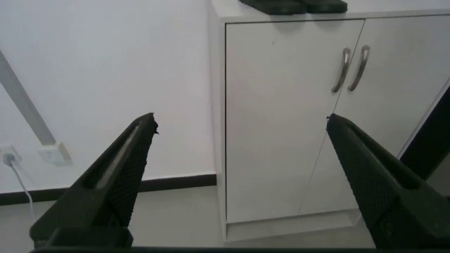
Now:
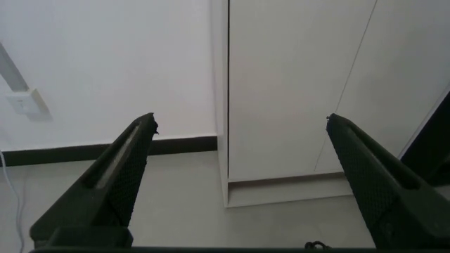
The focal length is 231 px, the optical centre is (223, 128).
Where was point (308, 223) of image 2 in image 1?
out of view
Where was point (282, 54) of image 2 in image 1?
[268, 144]
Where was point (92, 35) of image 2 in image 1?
[112, 103]
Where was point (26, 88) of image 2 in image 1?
[53, 142]
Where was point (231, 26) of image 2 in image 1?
[231, 132]
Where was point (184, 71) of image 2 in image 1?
[188, 127]
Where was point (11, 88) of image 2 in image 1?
[41, 142]
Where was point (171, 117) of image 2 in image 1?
[176, 160]
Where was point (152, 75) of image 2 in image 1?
[161, 131]
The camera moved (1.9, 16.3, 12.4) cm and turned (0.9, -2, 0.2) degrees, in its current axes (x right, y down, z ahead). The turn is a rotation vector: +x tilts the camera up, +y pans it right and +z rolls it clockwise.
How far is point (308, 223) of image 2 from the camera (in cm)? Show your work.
In image 1: out of view, so can't triangulate
Estimated depth: about 61.6 cm
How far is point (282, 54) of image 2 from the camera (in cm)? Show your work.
In image 1: (268, 144)
Lens distortion: small
With the camera's turn undone = (268, 144) rotated by (-0.9, 2, -0.2) degrees = (277, 148)
Shift in y = 148 - 54 = 94 px
Pixels from centre = 148 - 128 = 20 px
Depth = (focal length * move down - pixels from centre * move ahead) / shift = (231 * 16.3 - 20 * 12.4) / 94 = (3765.3 - 248) / 94 = 3517.3 / 94 = 37.4 cm
